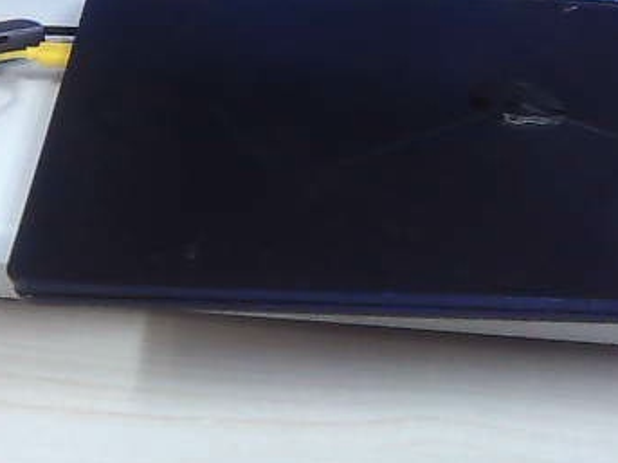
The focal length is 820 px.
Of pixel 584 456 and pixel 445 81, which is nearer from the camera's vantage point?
pixel 584 456

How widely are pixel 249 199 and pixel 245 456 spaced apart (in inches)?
3.49

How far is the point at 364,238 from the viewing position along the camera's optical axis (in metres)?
0.260

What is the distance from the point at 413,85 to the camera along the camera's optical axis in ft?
1.128

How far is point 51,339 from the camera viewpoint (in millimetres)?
307

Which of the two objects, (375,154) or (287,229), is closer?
(287,229)

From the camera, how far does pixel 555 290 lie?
0.250 m

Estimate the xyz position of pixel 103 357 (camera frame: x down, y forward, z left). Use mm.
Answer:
(48, 304, 78)

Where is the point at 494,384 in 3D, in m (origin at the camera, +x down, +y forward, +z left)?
(0.060, 0.320, -0.072)

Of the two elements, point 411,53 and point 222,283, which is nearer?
point 222,283

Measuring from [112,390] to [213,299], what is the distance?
81 mm

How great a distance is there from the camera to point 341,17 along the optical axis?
0.394 meters

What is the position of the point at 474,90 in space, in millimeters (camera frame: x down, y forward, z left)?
(-58, 346, -68)

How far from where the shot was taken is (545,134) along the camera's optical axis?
32.3 centimetres

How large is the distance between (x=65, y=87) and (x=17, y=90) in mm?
47

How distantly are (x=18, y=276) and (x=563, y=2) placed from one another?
1.057 ft

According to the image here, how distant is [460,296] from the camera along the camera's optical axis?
24.4 centimetres

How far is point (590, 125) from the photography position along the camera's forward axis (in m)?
0.332

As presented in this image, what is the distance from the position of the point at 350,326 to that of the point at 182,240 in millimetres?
107

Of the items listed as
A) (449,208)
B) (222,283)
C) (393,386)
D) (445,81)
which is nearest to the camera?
(222,283)

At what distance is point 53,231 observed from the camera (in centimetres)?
24.7

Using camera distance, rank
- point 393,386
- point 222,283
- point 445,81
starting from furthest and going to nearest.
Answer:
point 445,81
point 393,386
point 222,283
